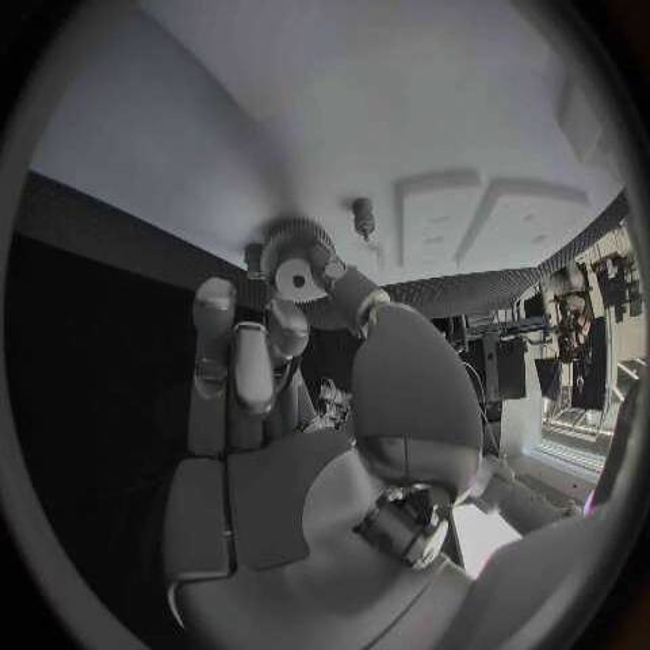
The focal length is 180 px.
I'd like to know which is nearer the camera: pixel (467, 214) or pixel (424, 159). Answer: Pixel (424, 159) is nearer.
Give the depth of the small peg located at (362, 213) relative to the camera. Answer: Looks like 102 millimeters.
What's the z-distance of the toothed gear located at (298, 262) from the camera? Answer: Maybe 122 millimeters.
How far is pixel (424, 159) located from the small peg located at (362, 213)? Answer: My estimate is 45 millimeters.
